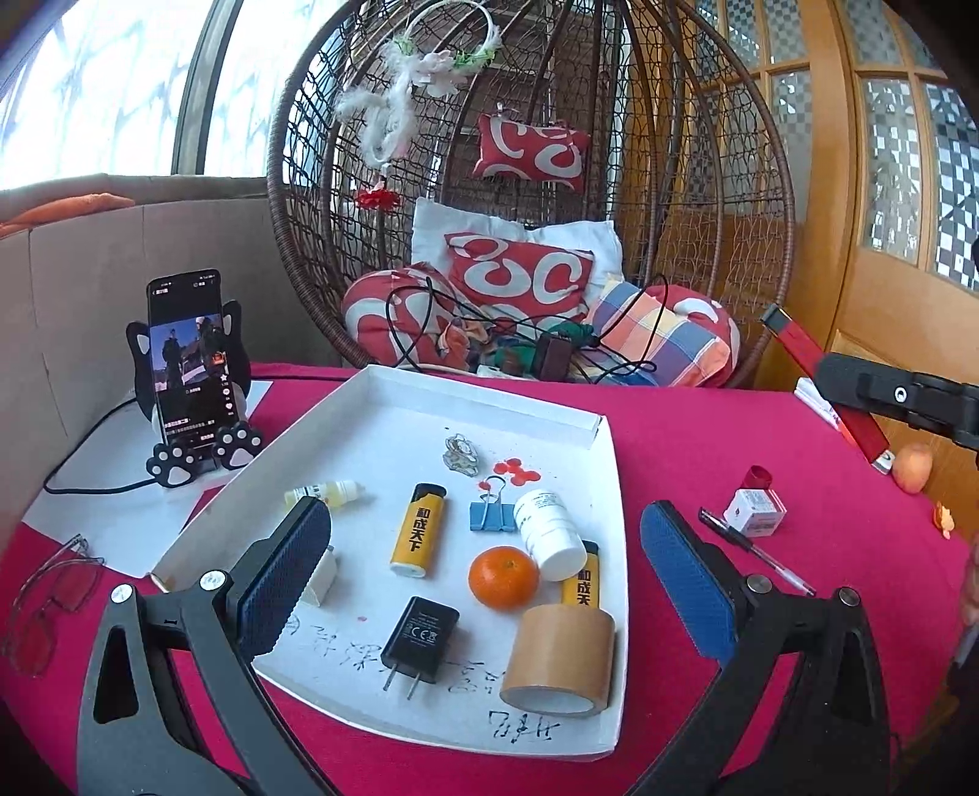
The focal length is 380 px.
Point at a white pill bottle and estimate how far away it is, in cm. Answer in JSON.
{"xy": [548, 532], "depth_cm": 21.9}
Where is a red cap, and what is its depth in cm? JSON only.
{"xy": [760, 476], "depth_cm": 29.4}
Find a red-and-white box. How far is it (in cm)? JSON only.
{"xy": [755, 512], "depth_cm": 25.3}
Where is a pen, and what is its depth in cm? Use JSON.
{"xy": [755, 551], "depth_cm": 24.6}
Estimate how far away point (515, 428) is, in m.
0.377
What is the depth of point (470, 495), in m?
0.294
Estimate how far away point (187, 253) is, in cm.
40.4
